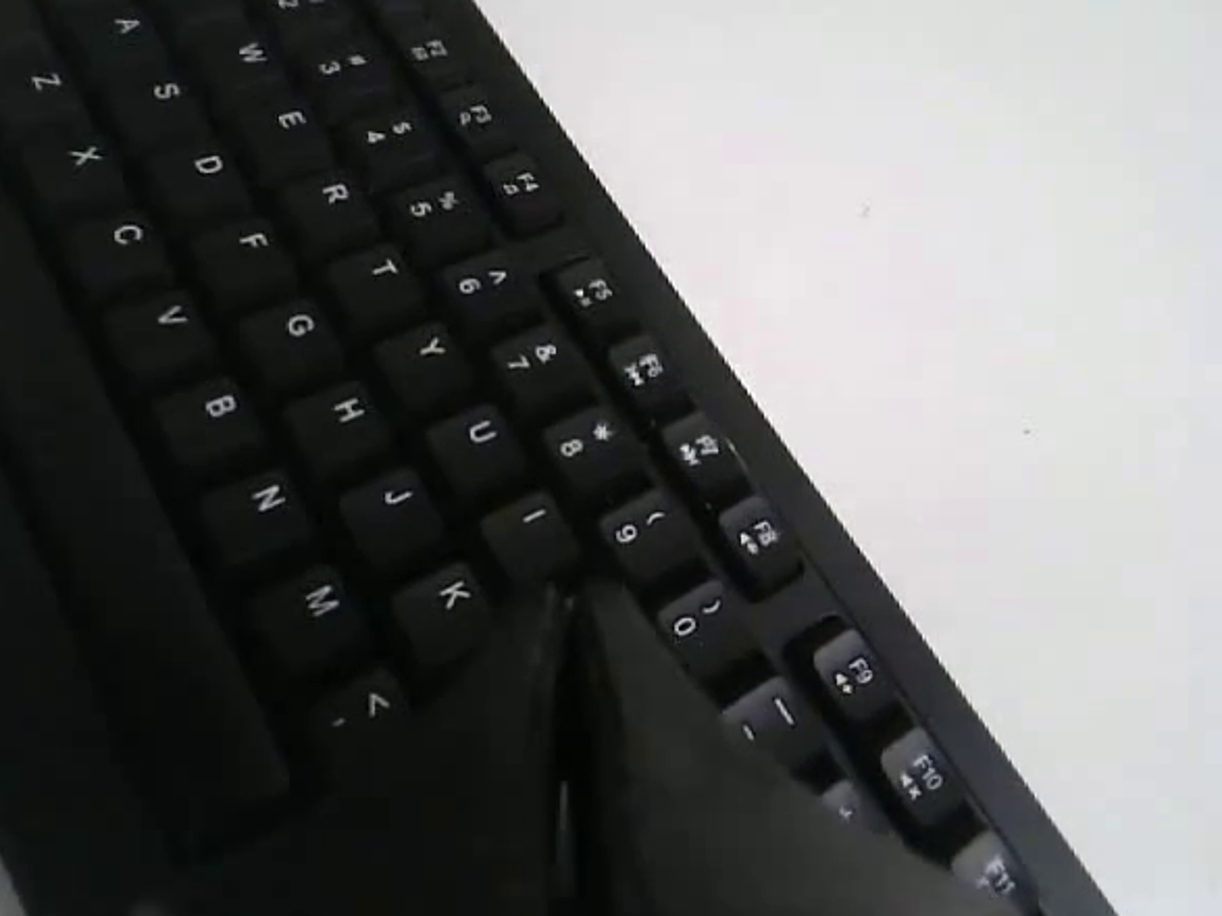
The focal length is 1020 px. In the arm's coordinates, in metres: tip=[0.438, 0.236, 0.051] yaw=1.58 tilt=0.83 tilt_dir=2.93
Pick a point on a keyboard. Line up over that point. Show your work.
Keyboard: pixel (294, 361)
Spot straight below the gripper: (491, 761)
Error right in the image: about -0.036 m
Error up in the image: about 0.065 m
Image right, in the arm's axes = (cos(yaw), sin(yaw)) = (cos(1.58), sin(1.58)) = (-0.009, 1.000)
Image up, in the arm's axes = (-sin(yaw), cos(yaw)) = (-1.000, -0.009)
Move = error right * image right + error up * image up = -0.036 * (-0.009, 1.000) + 0.065 * (-1.000, -0.009) = (-0.065, -0.037) m
Target = tip + move = (0.438, 0.236) + (-0.065, -0.037) = (0.373, 0.199) m
Distance to move = sqrt((-0.065)^2 + (-0.037)^2) = 0.075 m
Lined up before the move (within 0.02 m)? 0.075 >= 0.02, so no
